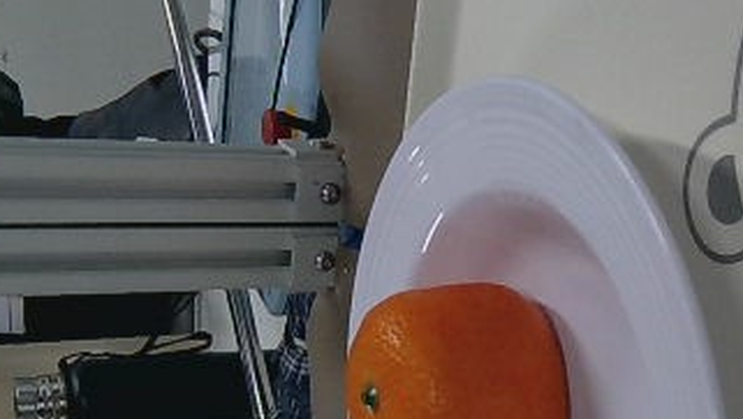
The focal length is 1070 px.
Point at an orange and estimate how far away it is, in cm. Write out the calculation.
Pixel: (457, 378)
Edge pixels: (347, 406), (565, 381)
Apparent size = sqrt((565 - 347)**2 + (406 - 381)**2) = 219 px
Actual size ~ 6.8 cm
Depth = focal length * actual size / apparent size = 1070 * 6.8 / 219 = 33.2 cm
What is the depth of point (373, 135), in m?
0.462
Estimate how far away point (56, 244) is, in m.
0.444
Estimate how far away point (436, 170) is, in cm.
33.4
